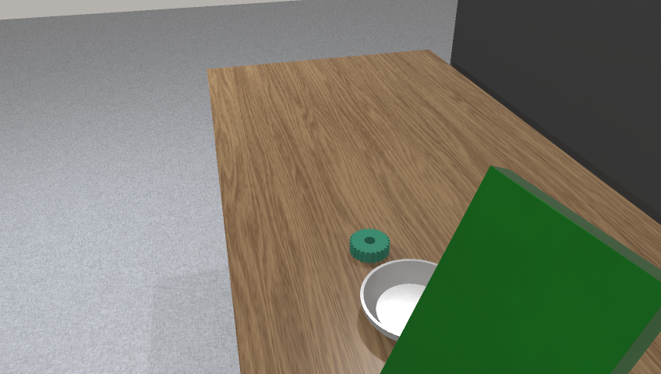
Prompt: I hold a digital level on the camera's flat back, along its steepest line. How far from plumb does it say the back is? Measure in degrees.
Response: 33 deg

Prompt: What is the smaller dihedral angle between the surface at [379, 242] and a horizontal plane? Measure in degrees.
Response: 1 deg

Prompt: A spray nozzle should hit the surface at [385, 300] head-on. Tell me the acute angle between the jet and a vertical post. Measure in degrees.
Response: 0 deg

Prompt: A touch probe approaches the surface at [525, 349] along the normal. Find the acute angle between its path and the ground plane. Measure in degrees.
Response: 24 deg

